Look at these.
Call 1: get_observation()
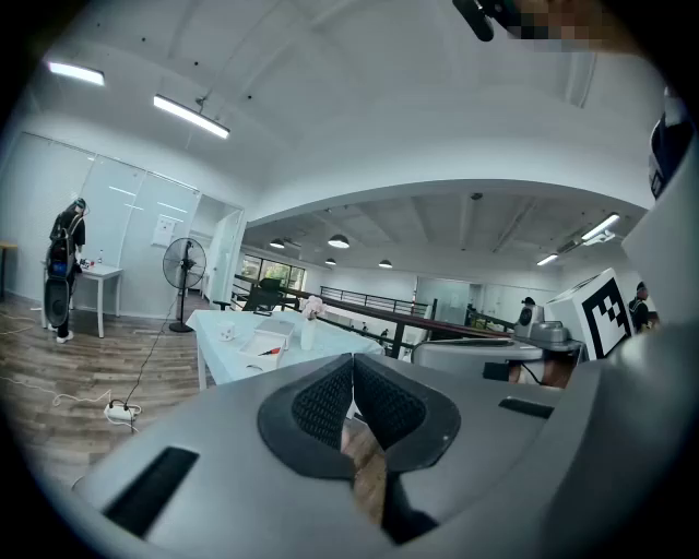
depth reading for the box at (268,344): 79 centimeters
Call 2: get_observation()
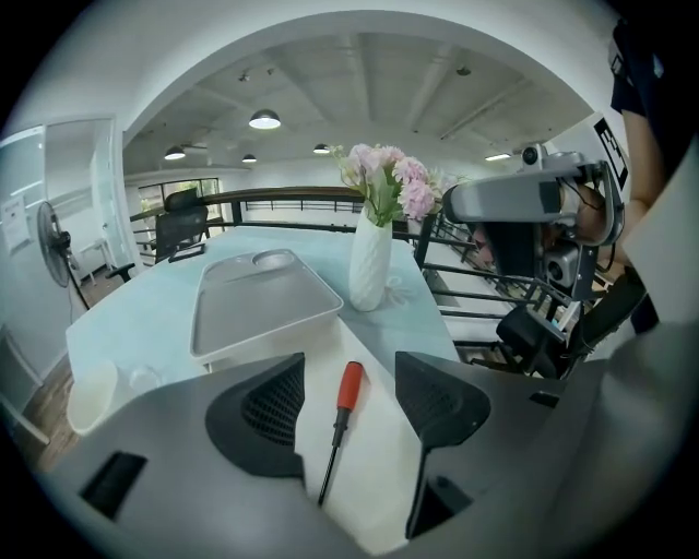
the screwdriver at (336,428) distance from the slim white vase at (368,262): 24 centimeters
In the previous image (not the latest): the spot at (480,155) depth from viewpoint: 102 centimeters
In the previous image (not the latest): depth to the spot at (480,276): 531 centimeters
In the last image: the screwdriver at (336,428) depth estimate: 14 centimeters
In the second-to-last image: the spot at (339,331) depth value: 136 centimeters
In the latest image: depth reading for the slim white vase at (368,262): 28 centimeters
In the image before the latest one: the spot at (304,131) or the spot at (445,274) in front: the spot at (304,131)
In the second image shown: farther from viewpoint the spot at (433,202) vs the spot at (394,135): the spot at (394,135)
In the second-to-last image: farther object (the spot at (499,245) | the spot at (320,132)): the spot at (499,245)
